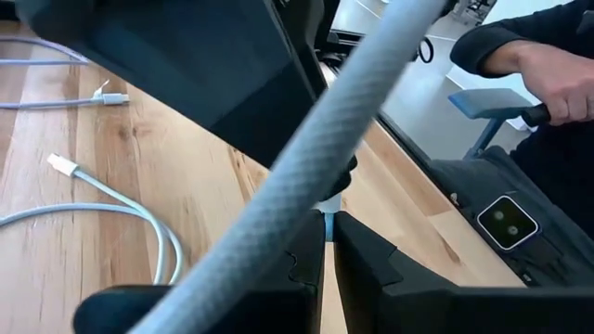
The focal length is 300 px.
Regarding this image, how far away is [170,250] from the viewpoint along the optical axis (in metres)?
0.21

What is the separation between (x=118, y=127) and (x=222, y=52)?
264 millimetres

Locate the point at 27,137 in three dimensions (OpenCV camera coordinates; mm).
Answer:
(-225, -26, 246)

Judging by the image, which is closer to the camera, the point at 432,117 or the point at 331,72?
the point at 331,72

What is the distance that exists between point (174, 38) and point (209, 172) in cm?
21.8

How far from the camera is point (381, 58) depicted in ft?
0.15

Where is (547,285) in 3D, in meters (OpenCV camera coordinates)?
(0.239, 0.112, 0.287)

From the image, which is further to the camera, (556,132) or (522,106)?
(522,106)

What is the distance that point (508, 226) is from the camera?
0.969ft

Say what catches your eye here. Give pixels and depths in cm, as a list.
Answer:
- bare plug (57,162): 23.7 cm

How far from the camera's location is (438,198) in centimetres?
34.8

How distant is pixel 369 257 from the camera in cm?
6.9

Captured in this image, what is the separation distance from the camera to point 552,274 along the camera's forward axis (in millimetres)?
279

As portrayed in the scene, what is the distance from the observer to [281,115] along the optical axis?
7.6 centimetres

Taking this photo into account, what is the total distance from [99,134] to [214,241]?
0.15 meters

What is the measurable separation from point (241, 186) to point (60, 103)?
0.19 m

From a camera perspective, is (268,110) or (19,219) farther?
(19,219)

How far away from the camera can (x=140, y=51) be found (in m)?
0.07
